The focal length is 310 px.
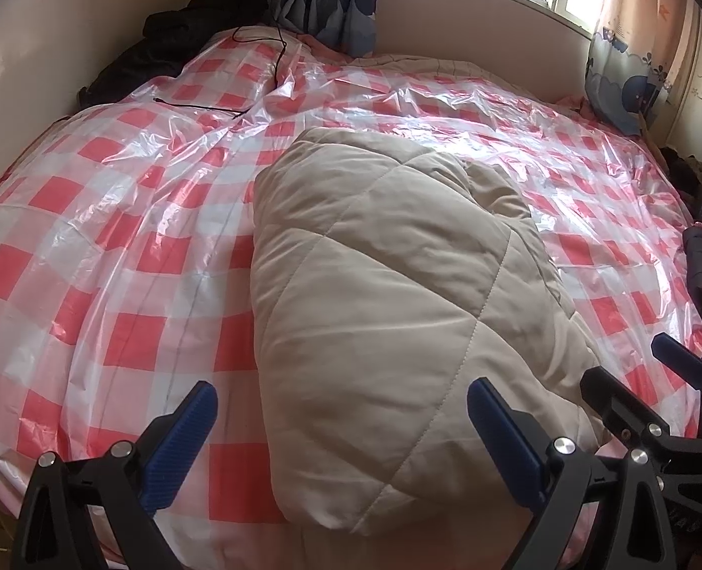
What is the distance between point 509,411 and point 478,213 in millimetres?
148

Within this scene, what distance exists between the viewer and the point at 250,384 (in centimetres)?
22.1

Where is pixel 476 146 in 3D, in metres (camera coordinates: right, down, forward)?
(0.262, -0.289, 0.560)

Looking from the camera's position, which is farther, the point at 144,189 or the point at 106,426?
the point at 144,189

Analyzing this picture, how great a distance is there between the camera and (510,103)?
694 millimetres

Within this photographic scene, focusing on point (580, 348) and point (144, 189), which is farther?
point (144, 189)

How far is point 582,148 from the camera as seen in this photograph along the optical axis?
65.8cm

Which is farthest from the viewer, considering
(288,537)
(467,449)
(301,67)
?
(301,67)

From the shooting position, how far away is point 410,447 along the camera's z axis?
0.115 m

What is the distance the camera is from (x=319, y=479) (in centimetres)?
11.6

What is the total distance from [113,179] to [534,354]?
46.4cm

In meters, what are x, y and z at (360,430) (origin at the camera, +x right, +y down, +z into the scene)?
(0.004, 0.061, 0.120)

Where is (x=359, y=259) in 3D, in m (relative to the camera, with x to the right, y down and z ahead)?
(0.005, -0.014, 0.168)

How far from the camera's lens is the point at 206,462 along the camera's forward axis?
0.568ft

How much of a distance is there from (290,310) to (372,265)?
49mm

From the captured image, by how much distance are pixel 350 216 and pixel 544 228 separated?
366mm

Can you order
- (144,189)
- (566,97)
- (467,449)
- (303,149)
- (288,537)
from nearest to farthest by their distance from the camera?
1. (467,449)
2. (288,537)
3. (303,149)
4. (144,189)
5. (566,97)

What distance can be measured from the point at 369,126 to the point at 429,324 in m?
0.546

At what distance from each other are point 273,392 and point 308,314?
44mm

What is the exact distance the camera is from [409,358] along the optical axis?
133mm

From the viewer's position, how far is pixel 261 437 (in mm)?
193

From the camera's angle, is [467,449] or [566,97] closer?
[467,449]

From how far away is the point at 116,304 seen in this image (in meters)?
0.239
